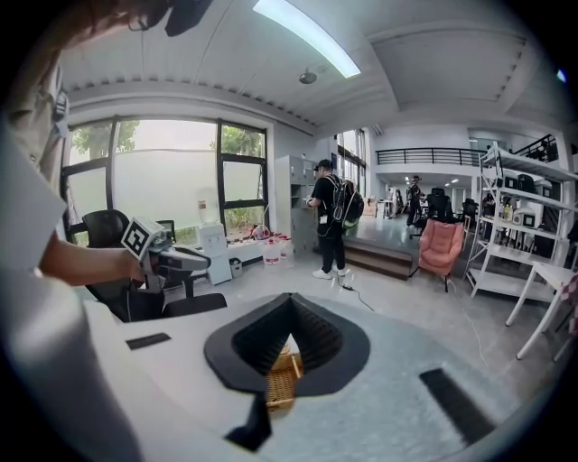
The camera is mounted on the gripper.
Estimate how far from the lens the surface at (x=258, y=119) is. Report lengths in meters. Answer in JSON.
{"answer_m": 2.02}
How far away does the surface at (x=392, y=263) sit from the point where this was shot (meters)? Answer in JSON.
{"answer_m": 1.89}
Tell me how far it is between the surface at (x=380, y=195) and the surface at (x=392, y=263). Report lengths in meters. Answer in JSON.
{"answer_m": 4.66}
